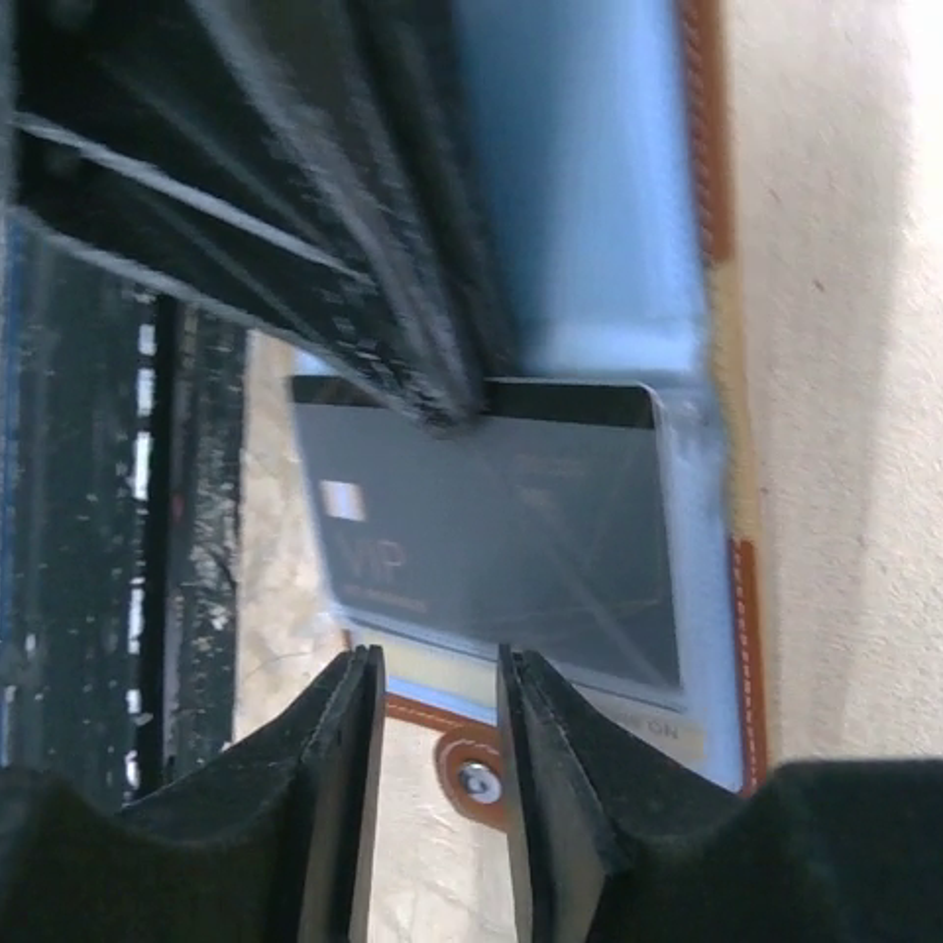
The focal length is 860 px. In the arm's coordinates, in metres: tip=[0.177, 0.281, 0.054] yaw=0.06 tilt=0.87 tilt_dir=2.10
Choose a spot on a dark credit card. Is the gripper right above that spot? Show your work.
Dark credit card: at (507, 531)
Spot straight below the gripper: (484, 614)
Gap right in the picture ~ 0.008 m
Gap up in the picture ~ 0.017 m
Picture right, in the arm's axes = (cos(yaw), sin(yaw)) = (cos(0.06), sin(0.06)) = (0.998, 0.060)
Picture up, in the arm's axes = (-sin(yaw), cos(yaw)) = (-0.060, 0.998)
Move = gap right * picture right + gap up * picture up = 0.008 * (0.998, 0.060) + 0.017 * (-0.060, 0.998) = (0.007, 0.017) m
New position = tip + move = (0.177, 0.281) + (0.007, 0.017) = (0.184, 0.298) m
Length of the move = sqrt(0.007**2 + 0.017**2) = 0.018 m
Lined up (within 0.02 m)? 0.018 < 0.02, so yes
